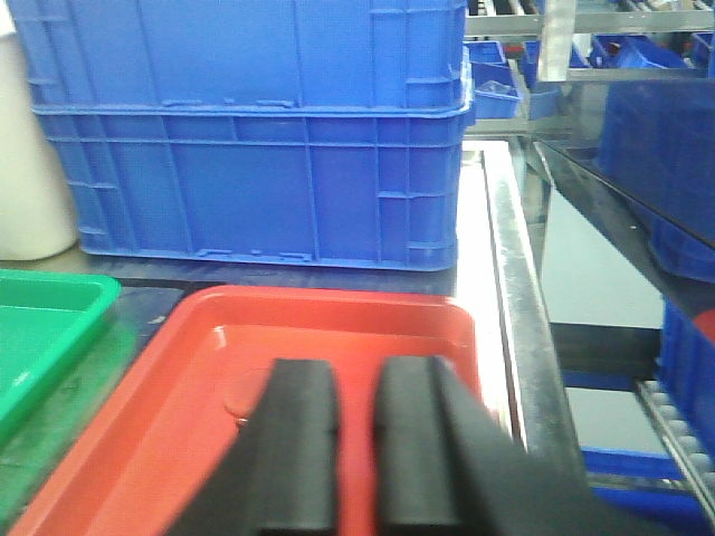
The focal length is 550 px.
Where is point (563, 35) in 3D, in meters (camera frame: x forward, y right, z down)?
(0.707, 0.258, -0.274)

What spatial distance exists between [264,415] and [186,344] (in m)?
0.39

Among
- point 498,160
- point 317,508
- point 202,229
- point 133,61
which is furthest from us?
point 498,160

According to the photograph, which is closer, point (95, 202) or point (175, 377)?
point (175, 377)

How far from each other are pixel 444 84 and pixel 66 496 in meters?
0.40

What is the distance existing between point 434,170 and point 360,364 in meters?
0.19

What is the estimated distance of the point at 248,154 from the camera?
1.735ft

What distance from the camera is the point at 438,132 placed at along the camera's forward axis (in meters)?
0.48

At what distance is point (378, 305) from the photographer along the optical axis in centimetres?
46.7

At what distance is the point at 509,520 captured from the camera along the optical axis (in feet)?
0.20

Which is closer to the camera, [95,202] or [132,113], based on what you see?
[132,113]

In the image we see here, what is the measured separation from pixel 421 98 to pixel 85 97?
318mm

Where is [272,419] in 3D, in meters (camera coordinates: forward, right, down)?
(0.089, -0.014, 0.027)

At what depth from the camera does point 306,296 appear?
480mm

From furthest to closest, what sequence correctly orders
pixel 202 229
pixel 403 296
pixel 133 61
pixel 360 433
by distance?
pixel 202 229
pixel 133 61
pixel 403 296
pixel 360 433

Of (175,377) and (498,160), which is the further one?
(498,160)

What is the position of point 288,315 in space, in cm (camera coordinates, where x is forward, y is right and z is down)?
(48.3, -6.2, 5.6)

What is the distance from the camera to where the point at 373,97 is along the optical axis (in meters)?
0.48

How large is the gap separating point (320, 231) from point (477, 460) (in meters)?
0.49

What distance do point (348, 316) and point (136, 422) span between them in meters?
0.18

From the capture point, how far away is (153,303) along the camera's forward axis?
21.24 inches

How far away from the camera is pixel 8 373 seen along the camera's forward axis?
1.490ft

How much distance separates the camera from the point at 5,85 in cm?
53.0
